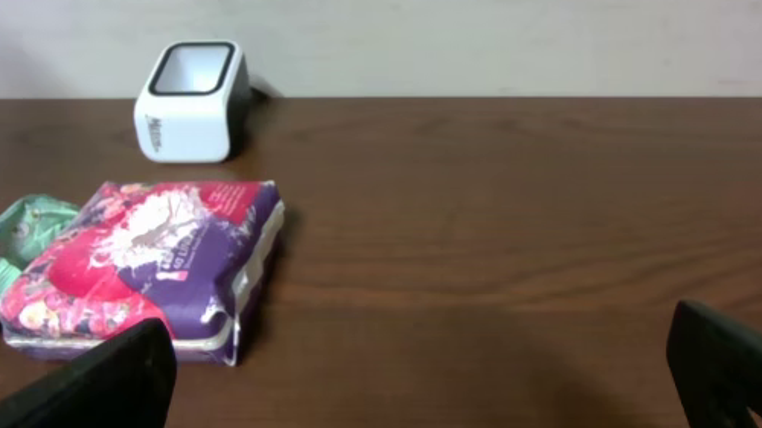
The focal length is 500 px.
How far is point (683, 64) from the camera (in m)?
0.579
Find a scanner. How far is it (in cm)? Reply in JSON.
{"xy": [194, 98], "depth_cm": 45.0}
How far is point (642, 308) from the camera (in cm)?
31.8
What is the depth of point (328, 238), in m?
0.380
